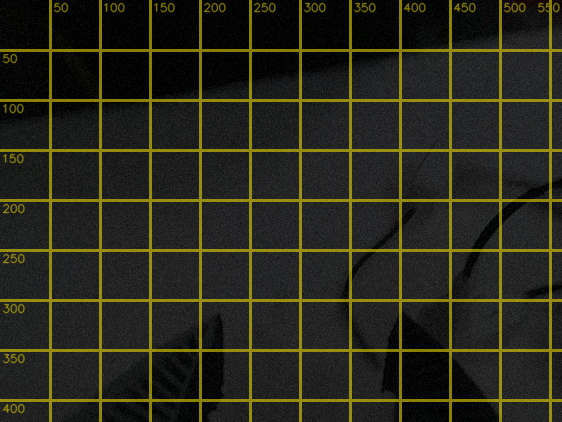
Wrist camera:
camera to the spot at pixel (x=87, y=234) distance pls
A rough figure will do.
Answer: 0.40 meters
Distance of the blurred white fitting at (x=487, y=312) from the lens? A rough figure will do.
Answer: 0.28 meters
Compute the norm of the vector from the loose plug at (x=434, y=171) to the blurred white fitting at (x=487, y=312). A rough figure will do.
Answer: 0.11 meters
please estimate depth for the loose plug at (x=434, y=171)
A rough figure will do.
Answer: 0.36 meters
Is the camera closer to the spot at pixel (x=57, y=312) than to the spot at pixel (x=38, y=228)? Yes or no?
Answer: yes
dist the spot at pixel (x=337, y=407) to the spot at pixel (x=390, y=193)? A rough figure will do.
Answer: 0.17 meters
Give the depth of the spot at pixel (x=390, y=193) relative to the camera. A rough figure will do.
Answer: 0.38 meters
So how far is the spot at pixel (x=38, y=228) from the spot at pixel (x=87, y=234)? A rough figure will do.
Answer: 0.05 meters
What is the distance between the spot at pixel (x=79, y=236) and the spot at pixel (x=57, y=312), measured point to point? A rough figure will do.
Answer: 0.08 meters
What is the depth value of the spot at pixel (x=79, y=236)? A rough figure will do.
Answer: 0.40 meters
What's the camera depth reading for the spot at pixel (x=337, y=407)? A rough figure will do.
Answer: 0.27 meters
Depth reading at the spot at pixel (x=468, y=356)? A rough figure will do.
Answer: 0.28 meters
